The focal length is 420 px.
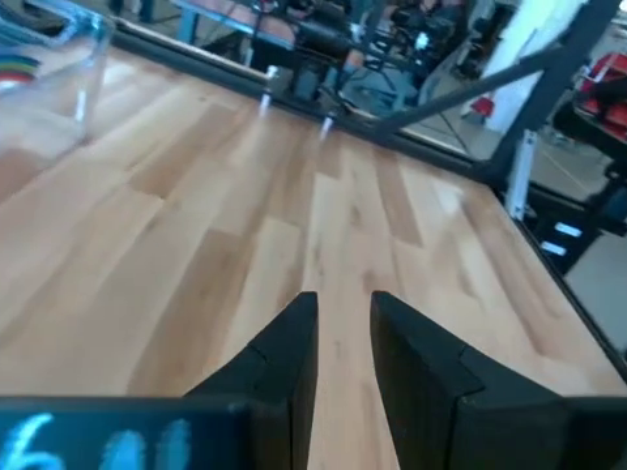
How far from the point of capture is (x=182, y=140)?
1.576ft

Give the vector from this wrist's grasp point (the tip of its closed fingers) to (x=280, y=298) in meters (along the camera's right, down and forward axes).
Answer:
(-0.034, 0.028, 0.209)

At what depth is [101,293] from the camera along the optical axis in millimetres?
264

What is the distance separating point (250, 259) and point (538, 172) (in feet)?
2.003

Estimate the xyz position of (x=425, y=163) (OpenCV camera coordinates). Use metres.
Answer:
(0.194, -0.124, 0.738)

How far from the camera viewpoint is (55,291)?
0.825ft

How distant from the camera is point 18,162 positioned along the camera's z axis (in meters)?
0.341

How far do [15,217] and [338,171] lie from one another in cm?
37.6

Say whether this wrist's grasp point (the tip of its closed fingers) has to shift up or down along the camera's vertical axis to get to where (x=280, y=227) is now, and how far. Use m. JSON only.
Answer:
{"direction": "up", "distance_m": 0.027}

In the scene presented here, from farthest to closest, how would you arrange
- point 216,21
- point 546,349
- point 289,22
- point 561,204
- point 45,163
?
point 216,21 → point 561,204 → point 289,22 → point 546,349 → point 45,163

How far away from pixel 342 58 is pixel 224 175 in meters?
0.332

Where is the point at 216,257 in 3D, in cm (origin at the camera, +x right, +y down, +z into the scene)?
(-7.6, 1.8, 33.1)

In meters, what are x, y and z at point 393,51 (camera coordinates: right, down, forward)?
(0.405, -0.927, 2.142)

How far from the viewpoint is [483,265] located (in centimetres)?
48.8

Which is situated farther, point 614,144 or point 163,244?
point 614,144

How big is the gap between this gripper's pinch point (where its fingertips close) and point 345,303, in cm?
23.6

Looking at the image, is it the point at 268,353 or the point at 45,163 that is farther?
the point at 45,163

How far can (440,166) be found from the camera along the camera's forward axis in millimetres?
748

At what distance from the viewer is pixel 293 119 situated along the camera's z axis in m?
0.682

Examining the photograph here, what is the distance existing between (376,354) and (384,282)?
0.968ft

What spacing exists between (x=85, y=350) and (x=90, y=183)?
0.176 meters

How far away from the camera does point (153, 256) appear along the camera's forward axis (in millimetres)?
307

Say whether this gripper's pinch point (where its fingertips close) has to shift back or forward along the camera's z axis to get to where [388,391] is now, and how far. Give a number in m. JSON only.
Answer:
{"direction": "back", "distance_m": 0.021}

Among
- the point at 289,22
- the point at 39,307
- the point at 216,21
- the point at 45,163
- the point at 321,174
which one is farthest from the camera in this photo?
the point at 216,21

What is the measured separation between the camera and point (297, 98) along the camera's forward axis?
70.0 cm

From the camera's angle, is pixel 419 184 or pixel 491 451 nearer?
pixel 491 451

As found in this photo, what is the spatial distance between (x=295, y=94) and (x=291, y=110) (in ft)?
0.084
